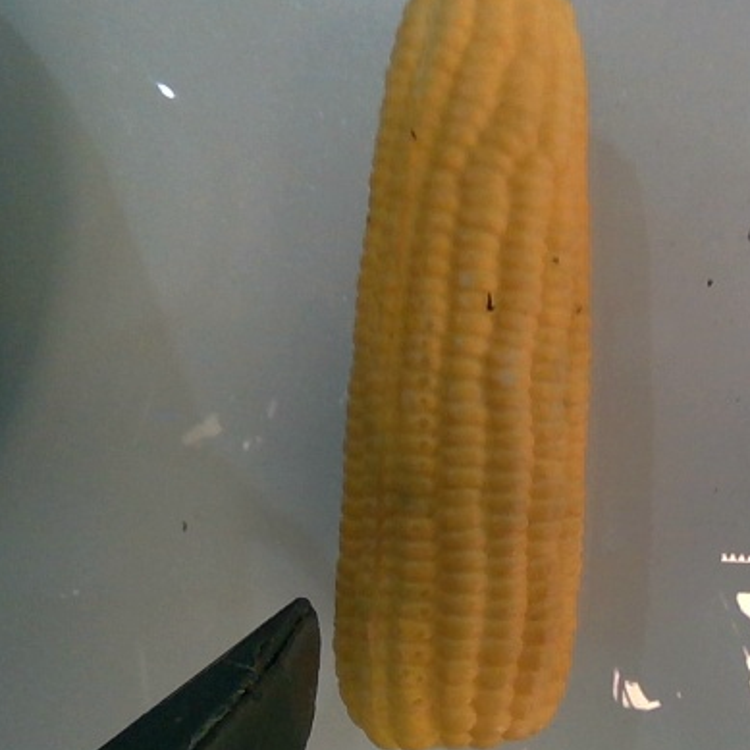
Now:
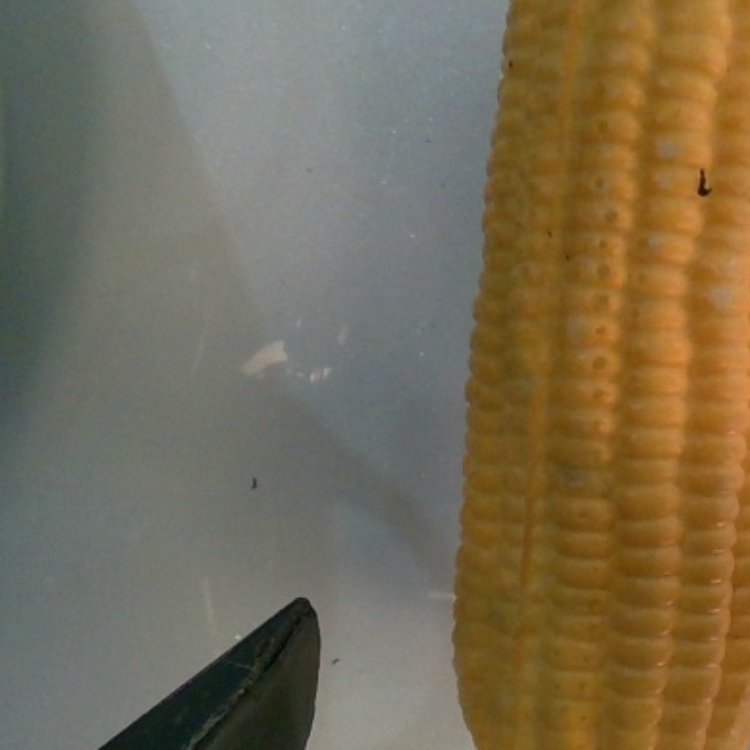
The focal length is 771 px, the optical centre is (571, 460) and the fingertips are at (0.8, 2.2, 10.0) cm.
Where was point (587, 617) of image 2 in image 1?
[421, 603]
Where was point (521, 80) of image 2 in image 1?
[374, 230]
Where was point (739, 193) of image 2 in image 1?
[515, 308]
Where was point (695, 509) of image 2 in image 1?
[494, 524]
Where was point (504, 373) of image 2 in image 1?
[363, 431]
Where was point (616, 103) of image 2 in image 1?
[433, 250]
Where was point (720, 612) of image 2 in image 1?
[516, 598]
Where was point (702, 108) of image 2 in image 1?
[489, 254]
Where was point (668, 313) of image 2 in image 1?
[469, 388]
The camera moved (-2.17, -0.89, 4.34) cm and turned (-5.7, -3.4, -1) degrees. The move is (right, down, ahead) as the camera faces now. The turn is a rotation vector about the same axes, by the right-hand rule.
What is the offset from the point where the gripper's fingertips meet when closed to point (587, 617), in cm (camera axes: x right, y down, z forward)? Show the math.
In image 1: (421, 603)
Lens distortion: small
With the camera's turn undone = (421, 603) rotated by (5.7, 3.4, 1) degrees = (468, 522)
Parallax in x = 468 - 587 = -119 px
Pixels from centre = 468 - 571 = -103 px
Depth = (focal length · move right - pixels from centre · move ahead) / parallax = (771 · (-2.17) - (-103) · 4.34) / (-119) = (-1673.07 - (-447.02)) / (-119) = -1226.05 / (-119) = 10.3 cm
Right of the camera = (x - centre x) · depth / focal length = (587 - 571) · 10.3 / 771 = 0.2 cm
Down from the camera = (y - centre y) · depth / focal length = (617 - 460) · 10.3 / 771 = 2.1 cm
From the fingertips = (right, down, depth) - fingertips = (0.2, 2.1, 10.3) - (0.8, 2.2, 10.0) = (-0.6, -0.1, 0.3) cm
Between the fingers? yes
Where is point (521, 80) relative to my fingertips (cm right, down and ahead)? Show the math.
In image 1: (374, 230)
Lens distortion: small
With the camera's turn undone = (374, 230) rotated by (5.7, 3.4, 1) degrees = (421, 144)
Parallax in x = 421 - 521 = -100 px
Pixels from centre = 421 - 571 = -150 px
Depth = (focal length · move right - pixels from centre · move ahead) / parallax = (771 · (-2.17) - (-150) · 4.34) / (-100) = (-1673.07 - (-651)) / (-100) = -1022.07 / (-100) = 10.2 cm
Right of the camera = (x - centre x) · depth / focal length = (521 - 571) · 10.2 / 771 = -0.7 cm
Down from the camera = (y - centre y) · depth / focal length = (80 - 460) · 10.2 / 771 = -5.0 cm
From the fingertips = (right, down, depth) - fingertips = (-0.7, -5.0, 10.2) - (0.8, 2.2, 10.0) = (-1.5, -7.2, 0.2) cm
Between the fingers? no
